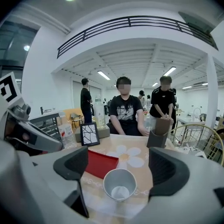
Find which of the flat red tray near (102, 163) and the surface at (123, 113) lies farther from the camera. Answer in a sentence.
Given the flat red tray near (102, 163) and the surface at (123, 113), the farther one from the lens is the surface at (123, 113).
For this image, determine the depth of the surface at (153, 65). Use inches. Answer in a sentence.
The range from the camera to the surface at (153, 65) is 89.5 in.
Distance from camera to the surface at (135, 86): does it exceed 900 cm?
Nope.
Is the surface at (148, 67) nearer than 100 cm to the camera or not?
Nope.
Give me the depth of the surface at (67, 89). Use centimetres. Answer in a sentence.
Seen from the camera, the surface at (67, 89) lies at a depth of 280.8 cm.
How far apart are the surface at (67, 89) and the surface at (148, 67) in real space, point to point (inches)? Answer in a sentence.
The vector from the surface at (67, 89) to the surface at (148, 67) has a length of 155.3 in.
